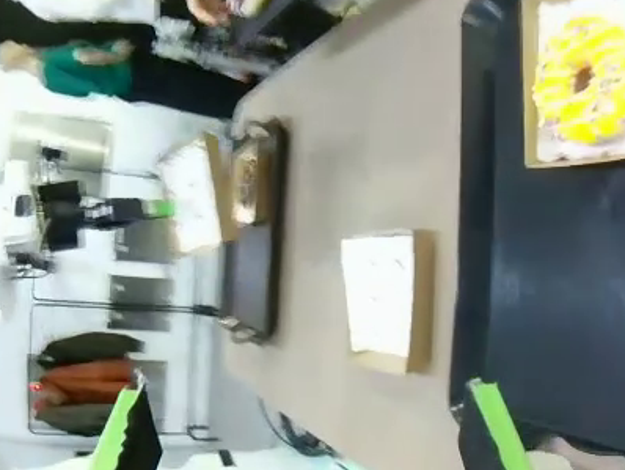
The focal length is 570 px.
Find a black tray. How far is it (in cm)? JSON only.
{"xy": [619, 286], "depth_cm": 34.9}
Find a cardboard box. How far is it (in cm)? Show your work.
Pixel: (385, 266)
Endpoints: (387, 233), (387, 371)
Size in pixels = 371 - 233 = 138 px
True size ~ 15.0 cm
Distance = focal length * true size / size in pixels = 570 * 15.0 / 138 = 62.0 cm
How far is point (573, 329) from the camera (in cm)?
38.3
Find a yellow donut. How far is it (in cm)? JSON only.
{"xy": [588, 90], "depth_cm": 34.0}
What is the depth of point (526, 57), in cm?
39.9
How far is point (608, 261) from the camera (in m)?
0.36
